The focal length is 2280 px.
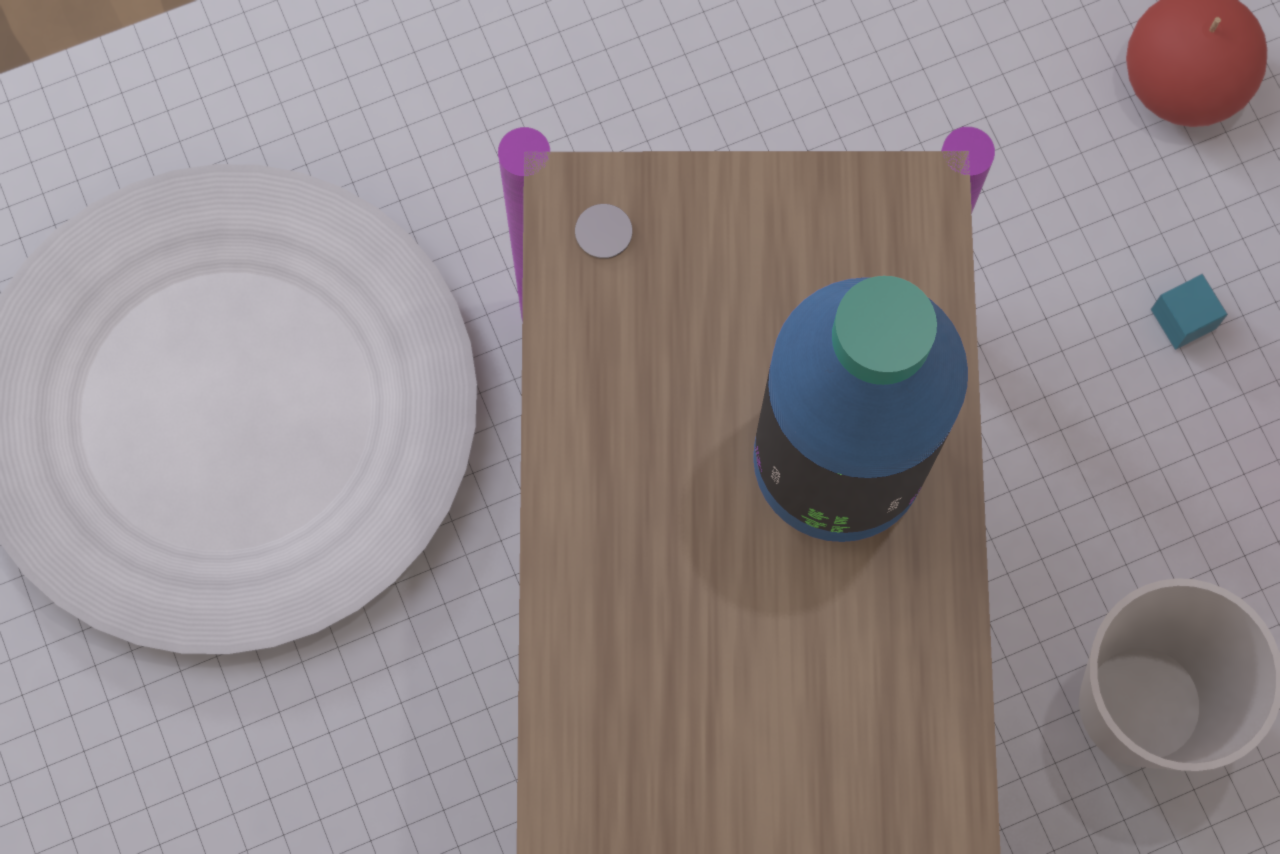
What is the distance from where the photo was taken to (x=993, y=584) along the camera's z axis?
39.77 inches

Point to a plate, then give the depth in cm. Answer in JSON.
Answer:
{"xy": [228, 408], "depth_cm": 102.6}

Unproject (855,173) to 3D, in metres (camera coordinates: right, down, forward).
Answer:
(0.081, -0.095, 0.854)

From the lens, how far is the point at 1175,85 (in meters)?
1.025

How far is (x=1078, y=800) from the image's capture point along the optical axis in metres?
0.985

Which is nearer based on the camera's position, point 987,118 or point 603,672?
point 603,672

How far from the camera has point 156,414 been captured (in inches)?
40.35

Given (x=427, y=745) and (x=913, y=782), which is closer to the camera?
(x=913, y=782)

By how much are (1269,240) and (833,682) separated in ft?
1.245

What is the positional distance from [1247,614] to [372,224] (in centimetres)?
42.0

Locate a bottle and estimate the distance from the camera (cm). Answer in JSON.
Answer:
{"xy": [857, 406], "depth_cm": 69.5}

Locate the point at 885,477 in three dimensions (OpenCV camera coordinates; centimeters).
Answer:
(7.8, 1.6, 72.8)

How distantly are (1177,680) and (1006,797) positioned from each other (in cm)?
9.1

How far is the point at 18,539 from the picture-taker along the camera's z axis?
0.998 metres

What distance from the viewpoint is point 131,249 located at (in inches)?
40.89

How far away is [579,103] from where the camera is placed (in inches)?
42.16

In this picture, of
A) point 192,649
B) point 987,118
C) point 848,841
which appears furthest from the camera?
point 987,118

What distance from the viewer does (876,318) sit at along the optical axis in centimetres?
67.5

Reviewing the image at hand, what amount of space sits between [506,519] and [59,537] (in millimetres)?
196
